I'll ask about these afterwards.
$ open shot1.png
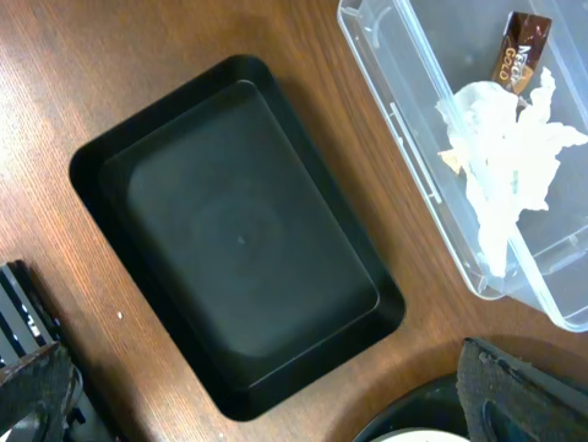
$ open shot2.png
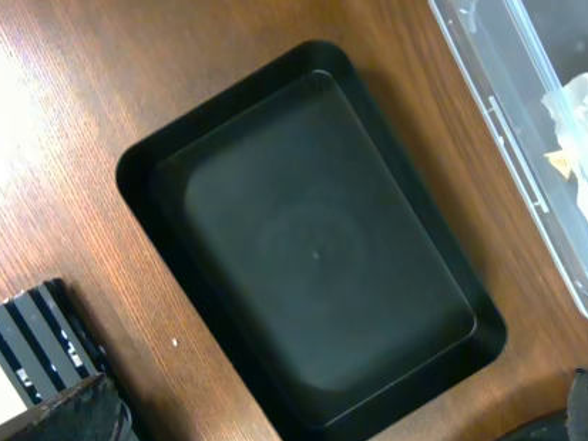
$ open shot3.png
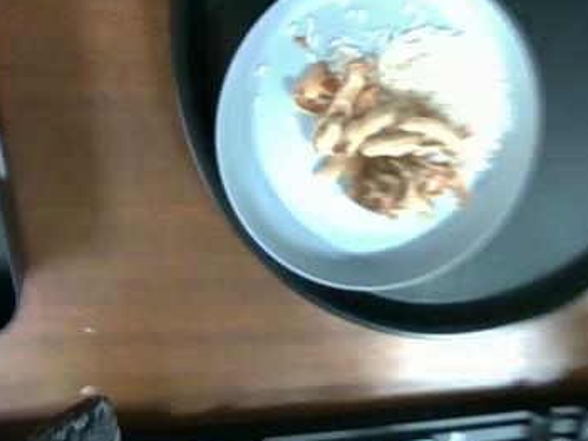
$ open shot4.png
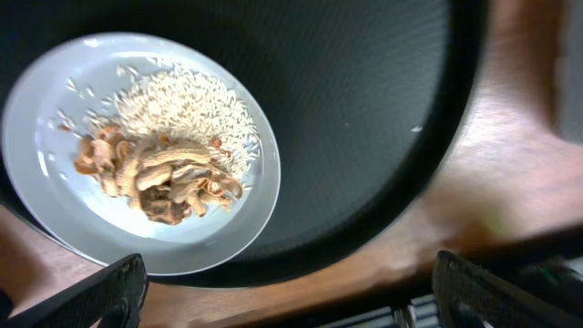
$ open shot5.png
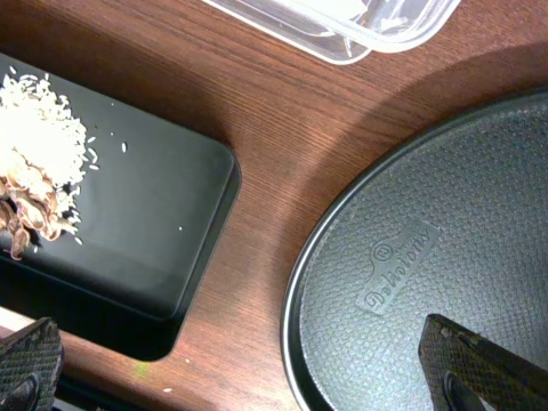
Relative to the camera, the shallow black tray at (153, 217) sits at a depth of 283 mm.
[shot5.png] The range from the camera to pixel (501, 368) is 70 mm.
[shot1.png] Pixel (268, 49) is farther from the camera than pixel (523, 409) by 286 mm.
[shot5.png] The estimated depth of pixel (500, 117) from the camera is 251 mm.
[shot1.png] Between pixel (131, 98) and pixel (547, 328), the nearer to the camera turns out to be pixel (131, 98).
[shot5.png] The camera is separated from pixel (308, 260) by 281 mm.
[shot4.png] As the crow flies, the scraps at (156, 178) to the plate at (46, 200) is 91 mm.
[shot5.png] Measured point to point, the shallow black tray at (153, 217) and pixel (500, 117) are 251 mm apart.
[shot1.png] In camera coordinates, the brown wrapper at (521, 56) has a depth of 371 mm.
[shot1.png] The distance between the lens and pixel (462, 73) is 386 mm.
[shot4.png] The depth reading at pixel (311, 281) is 298 mm.
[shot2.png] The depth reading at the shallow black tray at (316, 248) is 367 mm.
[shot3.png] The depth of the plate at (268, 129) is 308 mm.
